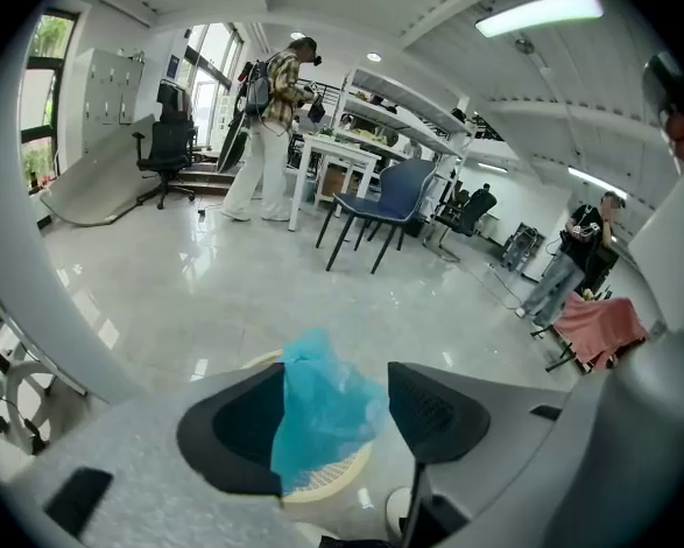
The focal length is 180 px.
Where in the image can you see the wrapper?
(322, 405)

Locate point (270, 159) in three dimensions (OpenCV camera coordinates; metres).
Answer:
(-0.555, -0.908, 1.190)

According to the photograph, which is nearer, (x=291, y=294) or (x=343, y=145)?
(x=291, y=294)

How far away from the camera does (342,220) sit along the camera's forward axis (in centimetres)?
211.4

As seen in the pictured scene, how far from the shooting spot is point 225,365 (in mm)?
478

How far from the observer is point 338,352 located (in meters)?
0.66

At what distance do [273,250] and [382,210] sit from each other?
0.77 metres

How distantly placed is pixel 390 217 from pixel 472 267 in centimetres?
212.6

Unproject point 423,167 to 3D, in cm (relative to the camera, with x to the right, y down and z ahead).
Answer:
(52.6, -68.9, 98.1)

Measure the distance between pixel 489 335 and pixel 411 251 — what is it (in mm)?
1200

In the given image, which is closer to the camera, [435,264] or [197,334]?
[197,334]

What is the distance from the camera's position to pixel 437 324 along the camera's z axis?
0.98m

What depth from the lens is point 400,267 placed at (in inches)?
58.79

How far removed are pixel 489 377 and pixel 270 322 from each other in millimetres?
1166

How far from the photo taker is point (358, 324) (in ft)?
2.67

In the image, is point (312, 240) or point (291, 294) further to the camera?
point (312, 240)

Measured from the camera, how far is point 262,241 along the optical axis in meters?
1.19

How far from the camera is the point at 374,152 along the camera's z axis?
241.5 centimetres
